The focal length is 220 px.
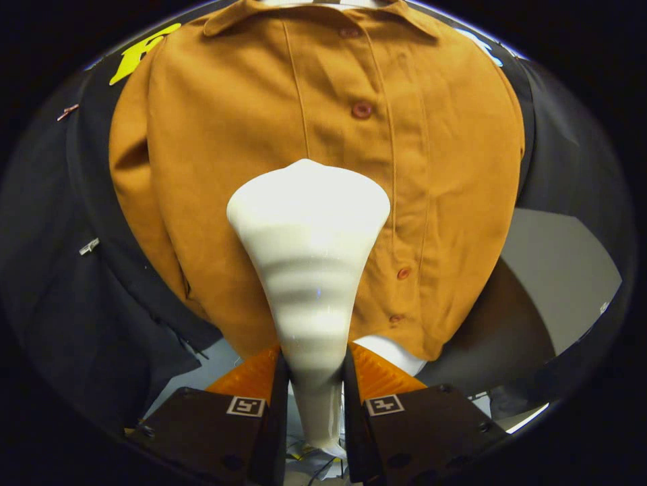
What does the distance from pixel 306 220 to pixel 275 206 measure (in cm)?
2.1

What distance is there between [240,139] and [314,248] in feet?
0.374

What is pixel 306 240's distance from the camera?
119 mm

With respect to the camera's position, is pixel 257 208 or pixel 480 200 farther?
pixel 480 200

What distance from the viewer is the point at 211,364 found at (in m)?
1.052

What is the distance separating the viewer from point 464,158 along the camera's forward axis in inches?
5.95

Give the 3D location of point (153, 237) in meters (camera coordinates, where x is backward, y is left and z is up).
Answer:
(-0.170, 0.165, 0.008)

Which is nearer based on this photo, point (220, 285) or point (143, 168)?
point (143, 168)

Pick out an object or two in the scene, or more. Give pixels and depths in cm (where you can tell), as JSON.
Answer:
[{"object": "hanging rust-orange buttoned shirt", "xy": [284, 135], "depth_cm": 14.8}, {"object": "black booth wall", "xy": [48, 270]}]

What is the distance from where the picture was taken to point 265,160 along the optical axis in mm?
158

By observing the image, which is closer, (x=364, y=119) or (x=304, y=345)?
(x=304, y=345)

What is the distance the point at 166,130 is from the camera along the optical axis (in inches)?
4.75

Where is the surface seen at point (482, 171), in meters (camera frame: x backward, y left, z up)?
(-0.156, -0.148, 0.078)

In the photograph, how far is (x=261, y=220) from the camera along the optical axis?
0.398ft

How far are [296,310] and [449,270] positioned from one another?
177mm

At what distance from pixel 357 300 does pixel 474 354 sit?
0.690 ft

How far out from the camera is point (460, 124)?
13.4 centimetres

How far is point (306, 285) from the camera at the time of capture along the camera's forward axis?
117 mm
